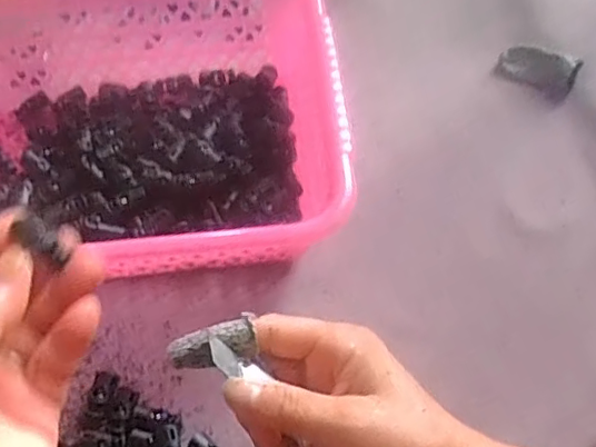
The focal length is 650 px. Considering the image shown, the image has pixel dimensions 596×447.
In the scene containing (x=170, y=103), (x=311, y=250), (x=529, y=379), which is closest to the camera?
(x=529, y=379)

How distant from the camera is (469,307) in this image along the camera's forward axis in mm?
408

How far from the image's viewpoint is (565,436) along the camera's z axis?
370 mm

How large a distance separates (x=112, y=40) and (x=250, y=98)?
0.365 feet

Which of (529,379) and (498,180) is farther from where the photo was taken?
(498,180)

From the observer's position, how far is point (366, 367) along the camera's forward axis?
0.294 meters

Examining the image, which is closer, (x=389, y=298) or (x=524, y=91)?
(x=389, y=298)

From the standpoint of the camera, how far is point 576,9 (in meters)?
0.528

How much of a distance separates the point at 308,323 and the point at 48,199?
22.0cm

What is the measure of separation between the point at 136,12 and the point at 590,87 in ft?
1.119

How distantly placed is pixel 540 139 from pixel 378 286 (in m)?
0.168

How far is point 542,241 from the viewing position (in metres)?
0.433

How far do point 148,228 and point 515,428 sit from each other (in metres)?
0.257

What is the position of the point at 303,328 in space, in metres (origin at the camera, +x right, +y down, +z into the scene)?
(0.002, 0.051, 0.311)

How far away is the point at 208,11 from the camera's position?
0.478 meters

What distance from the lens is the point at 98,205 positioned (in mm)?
437

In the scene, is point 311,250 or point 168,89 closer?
point 311,250

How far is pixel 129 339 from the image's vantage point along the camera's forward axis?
1.318 ft

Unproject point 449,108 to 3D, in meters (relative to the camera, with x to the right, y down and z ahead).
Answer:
(0.113, -0.085, 0.493)

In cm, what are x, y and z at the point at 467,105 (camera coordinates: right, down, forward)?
(12.7, -8.8, 49.6)

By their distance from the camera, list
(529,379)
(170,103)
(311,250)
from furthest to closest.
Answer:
(170,103) → (311,250) → (529,379)

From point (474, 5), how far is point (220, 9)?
8.02 inches

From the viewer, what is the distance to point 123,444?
35.8cm
